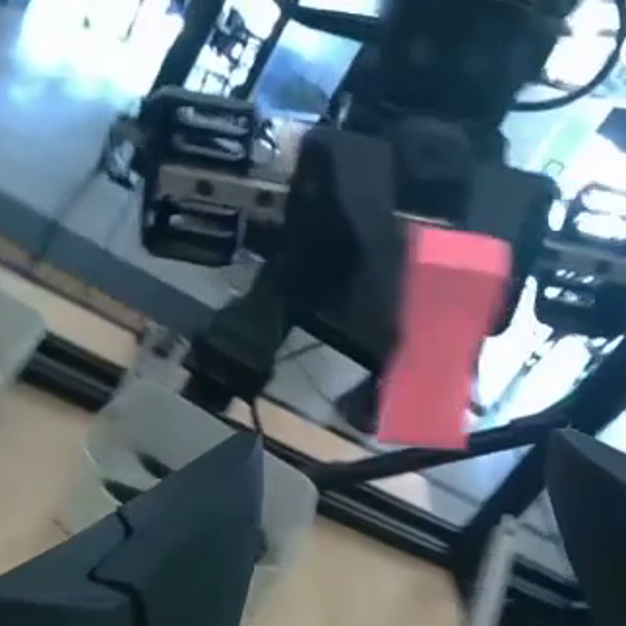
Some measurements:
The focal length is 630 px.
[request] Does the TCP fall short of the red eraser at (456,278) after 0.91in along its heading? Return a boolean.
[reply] True
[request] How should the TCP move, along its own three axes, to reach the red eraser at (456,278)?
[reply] 0.5in right, 0.9in up, 1.7in forward
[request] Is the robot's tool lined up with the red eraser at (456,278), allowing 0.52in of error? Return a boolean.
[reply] False
